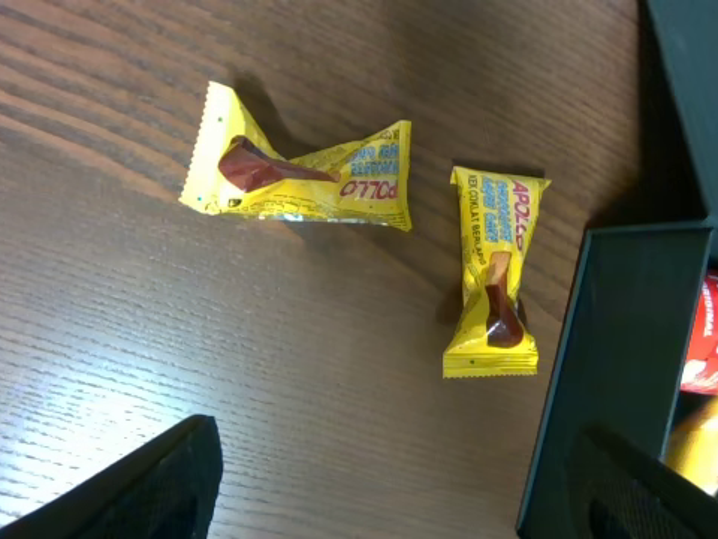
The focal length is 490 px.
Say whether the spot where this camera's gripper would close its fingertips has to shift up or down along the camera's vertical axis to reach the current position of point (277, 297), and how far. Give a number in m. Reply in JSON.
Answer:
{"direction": "up", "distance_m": 0.020}

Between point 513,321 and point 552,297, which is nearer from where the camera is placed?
point 513,321

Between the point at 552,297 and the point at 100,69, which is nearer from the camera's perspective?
the point at 100,69

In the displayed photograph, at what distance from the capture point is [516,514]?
0.273 metres

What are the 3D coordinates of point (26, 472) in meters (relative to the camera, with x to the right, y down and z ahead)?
(-0.147, 0.090, 0.223)

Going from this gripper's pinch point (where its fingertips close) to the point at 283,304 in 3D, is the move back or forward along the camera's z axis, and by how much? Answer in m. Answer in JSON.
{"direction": "forward", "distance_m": 0.148}

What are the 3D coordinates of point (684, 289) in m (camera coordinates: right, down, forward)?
(0.144, 0.009, 0.204)

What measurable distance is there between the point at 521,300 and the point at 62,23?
26.0cm

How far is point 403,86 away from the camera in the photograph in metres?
0.253

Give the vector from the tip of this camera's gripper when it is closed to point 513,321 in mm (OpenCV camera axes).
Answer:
(71, -9, 138)

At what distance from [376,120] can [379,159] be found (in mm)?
42

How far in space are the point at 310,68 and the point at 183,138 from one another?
0.231ft

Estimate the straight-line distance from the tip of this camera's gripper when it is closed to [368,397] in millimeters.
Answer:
162

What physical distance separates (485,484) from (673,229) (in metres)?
0.167

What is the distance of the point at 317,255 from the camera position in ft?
0.808

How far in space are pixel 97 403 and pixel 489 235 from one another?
0.652ft

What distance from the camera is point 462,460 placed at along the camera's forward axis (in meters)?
0.265

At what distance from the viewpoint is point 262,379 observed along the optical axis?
0.795ft

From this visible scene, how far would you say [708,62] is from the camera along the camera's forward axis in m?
0.255

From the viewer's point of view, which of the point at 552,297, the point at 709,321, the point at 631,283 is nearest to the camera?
the point at 709,321

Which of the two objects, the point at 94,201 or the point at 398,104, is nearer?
the point at 94,201

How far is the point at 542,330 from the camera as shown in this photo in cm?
27.3

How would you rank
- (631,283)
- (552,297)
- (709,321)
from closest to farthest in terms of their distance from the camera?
(709,321) → (631,283) → (552,297)

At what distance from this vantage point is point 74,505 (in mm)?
62

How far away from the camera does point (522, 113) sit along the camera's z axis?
10.51 inches

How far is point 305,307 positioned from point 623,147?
210 mm

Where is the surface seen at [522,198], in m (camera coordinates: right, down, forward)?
(0.084, -0.036, 0.244)
